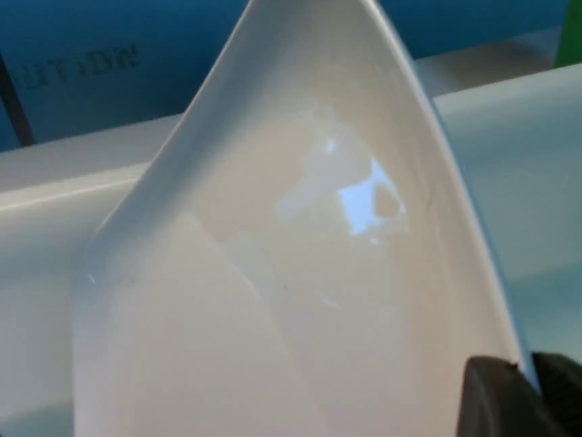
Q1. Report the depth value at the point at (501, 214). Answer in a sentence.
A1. The depth of the point at (501, 214) is 39.4 centimetres.

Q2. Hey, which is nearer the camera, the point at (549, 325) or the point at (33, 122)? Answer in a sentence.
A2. Of the two, the point at (549, 325) and the point at (33, 122), the one nearest the camera is the point at (549, 325).

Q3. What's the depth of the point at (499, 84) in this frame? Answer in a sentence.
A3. The camera depth at the point at (499, 84) is 35.9 centimetres.

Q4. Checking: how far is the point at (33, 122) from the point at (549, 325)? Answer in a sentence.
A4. The Euclidean distance from the point at (33, 122) to the point at (549, 325) measures 72.4 centimetres.

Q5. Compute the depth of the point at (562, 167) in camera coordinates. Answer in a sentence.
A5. The point at (562, 167) sits 38.2 centimetres from the camera.

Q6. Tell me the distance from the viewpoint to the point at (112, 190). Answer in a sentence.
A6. The depth of the point at (112, 190) is 31.8 centimetres.

